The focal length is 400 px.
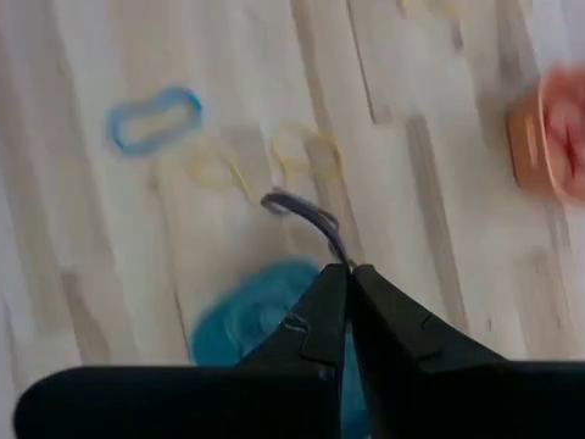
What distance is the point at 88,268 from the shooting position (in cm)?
32.3

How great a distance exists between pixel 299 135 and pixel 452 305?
187 millimetres

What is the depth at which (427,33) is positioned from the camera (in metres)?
0.312

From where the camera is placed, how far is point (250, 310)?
0.999 ft

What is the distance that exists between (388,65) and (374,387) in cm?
28.8

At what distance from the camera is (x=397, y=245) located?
1.043 feet

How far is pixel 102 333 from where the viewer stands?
0.325 m

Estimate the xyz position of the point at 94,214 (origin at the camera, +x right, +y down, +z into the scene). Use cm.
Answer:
(-15.6, -0.4, 32.2)

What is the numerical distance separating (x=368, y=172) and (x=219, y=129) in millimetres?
123

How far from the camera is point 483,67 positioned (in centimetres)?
31.2

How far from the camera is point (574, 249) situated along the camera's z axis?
315mm

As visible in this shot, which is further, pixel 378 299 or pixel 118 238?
pixel 118 238

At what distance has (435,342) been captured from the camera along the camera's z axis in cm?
6.4

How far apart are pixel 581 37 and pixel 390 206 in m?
0.213

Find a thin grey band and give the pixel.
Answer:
(310, 215)

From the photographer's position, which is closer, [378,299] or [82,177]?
[378,299]

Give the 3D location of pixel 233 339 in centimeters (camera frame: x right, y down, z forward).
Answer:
(-4.5, 9.2, 30.7)
